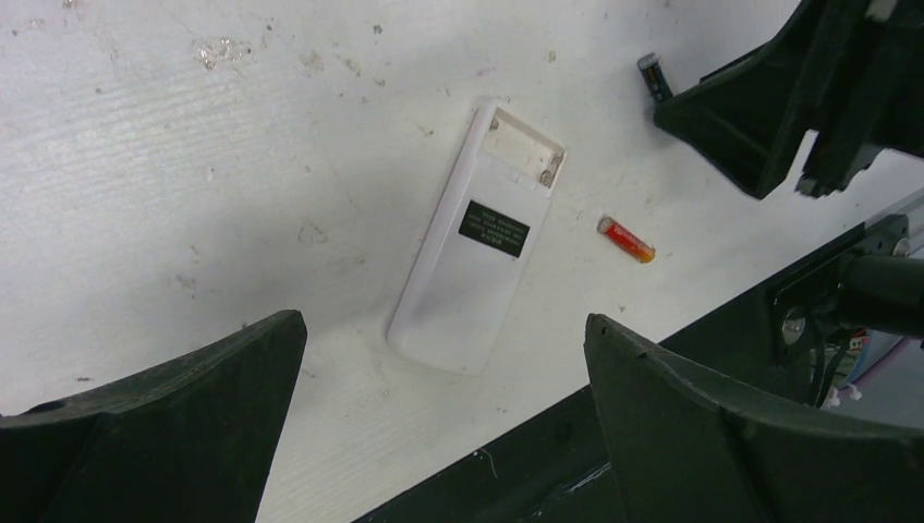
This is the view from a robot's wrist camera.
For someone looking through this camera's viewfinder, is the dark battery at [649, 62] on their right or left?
right
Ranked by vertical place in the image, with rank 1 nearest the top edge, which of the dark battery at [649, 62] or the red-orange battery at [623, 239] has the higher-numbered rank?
the red-orange battery
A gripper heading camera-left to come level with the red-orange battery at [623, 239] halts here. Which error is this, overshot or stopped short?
overshot
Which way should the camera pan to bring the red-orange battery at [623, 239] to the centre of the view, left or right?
right
